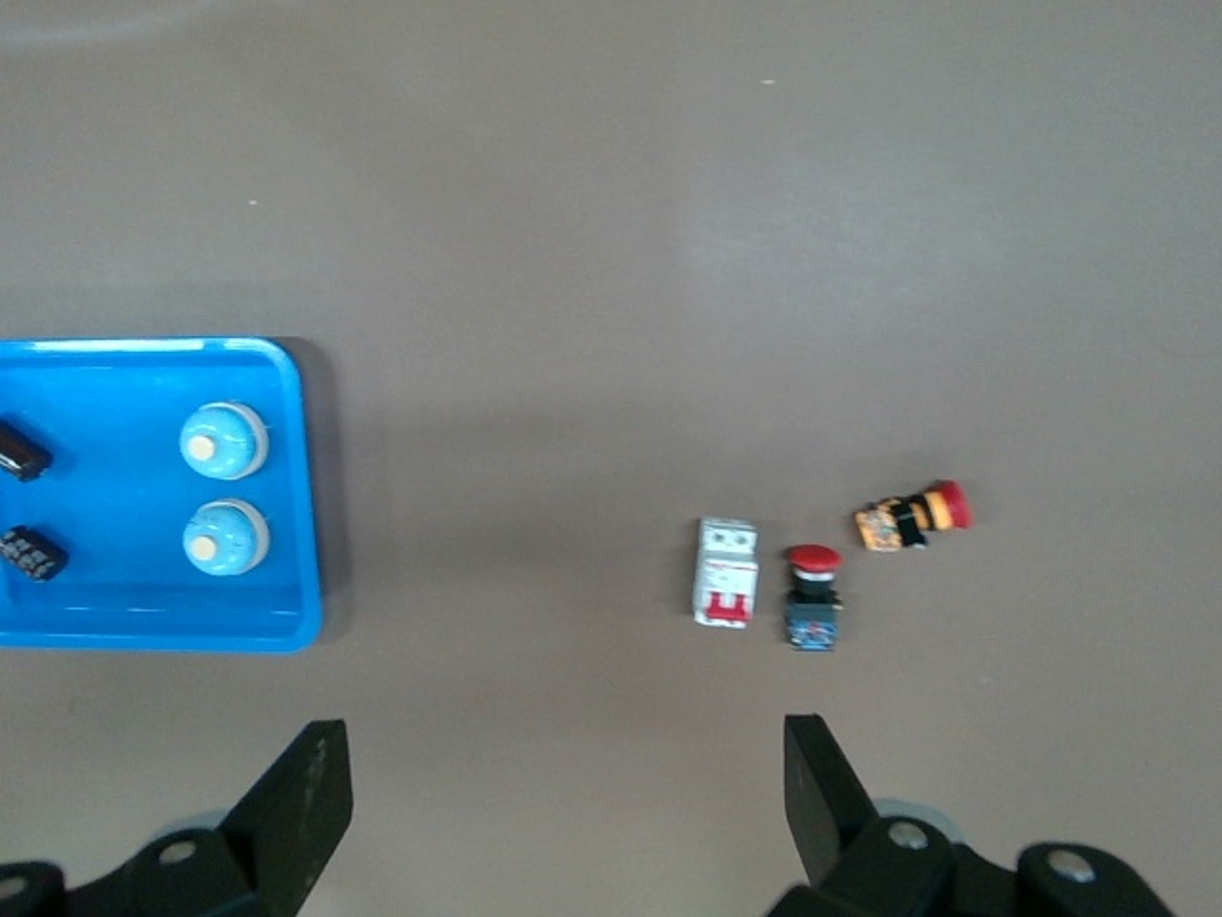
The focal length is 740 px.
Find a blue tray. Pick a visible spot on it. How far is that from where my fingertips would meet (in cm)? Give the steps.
Where the fingertips would meet: at (567, 730), depth ≈ 16.4 cm
Blue tray: at (107, 405), depth ≈ 62.0 cm
Ahead = object depth - fingertip depth = 62.0 - 16.4 = 45.6 cm
Right of the fingertips ≈ -41.9 cm
Down from the fingertips ≈ -10.7 cm
Straight-line distance = √(ahead² + right² + down²) = √(45.6² + (-41.9)² + (-10.7)²) = 62.8 cm
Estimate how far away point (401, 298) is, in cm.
58.2
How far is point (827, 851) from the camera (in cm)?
11.7
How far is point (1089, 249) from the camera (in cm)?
53.1
